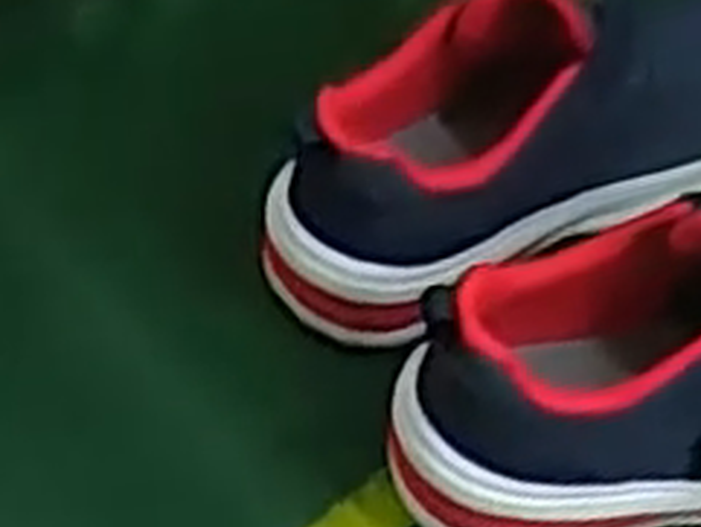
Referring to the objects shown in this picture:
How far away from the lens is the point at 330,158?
579 mm

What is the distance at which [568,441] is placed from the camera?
1.824 feet

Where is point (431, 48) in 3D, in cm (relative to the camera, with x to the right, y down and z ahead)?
(2.9, -7.6, 63.3)

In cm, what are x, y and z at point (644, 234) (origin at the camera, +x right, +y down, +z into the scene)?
(9.4, -0.9, 56.7)

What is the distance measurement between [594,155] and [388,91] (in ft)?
0.251

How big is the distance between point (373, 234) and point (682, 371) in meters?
0.118

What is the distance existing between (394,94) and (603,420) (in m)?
0.154

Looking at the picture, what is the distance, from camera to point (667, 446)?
56.1 centimetres

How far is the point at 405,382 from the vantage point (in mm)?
584

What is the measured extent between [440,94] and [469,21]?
0.042m

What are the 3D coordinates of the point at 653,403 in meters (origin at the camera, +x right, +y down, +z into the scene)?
(0.093, 0.043, 0.545)

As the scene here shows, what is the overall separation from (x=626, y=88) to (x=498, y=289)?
94 mm

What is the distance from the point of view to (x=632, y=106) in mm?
625

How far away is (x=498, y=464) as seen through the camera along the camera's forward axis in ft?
1.844

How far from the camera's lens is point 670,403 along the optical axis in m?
0.548

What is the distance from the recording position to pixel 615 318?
59.8cm

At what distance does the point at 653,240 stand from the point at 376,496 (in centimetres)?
12.7

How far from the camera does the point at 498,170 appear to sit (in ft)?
1.984
